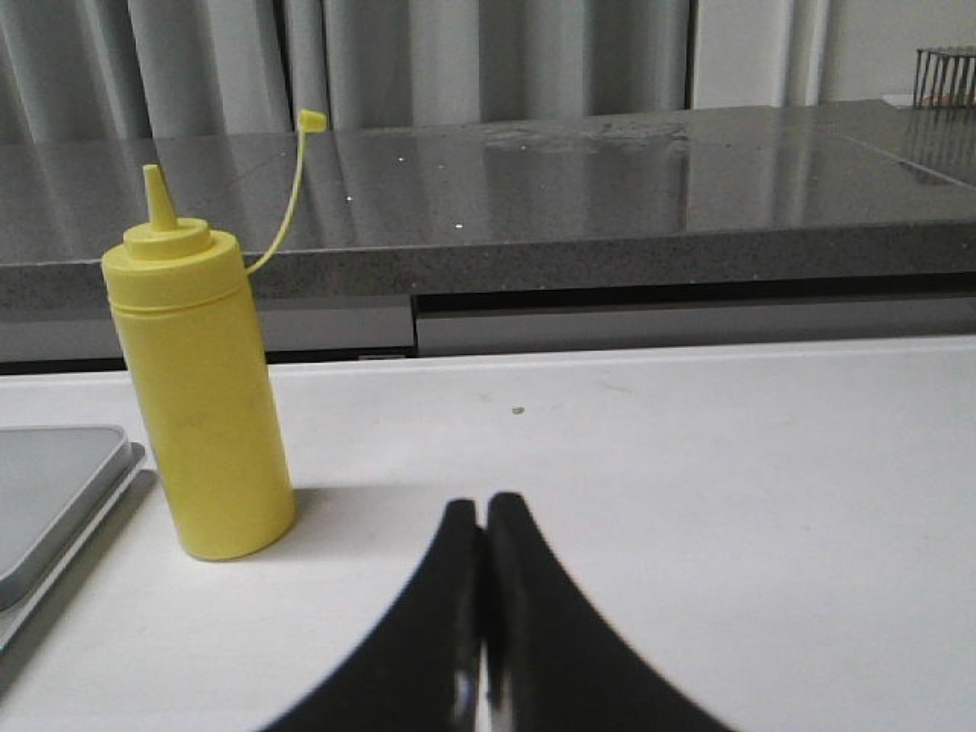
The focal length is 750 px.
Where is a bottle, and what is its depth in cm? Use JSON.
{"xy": [185, 316], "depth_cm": 33.7}
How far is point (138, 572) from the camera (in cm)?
39.4
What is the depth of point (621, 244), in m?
0.557
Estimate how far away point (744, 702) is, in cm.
30.2
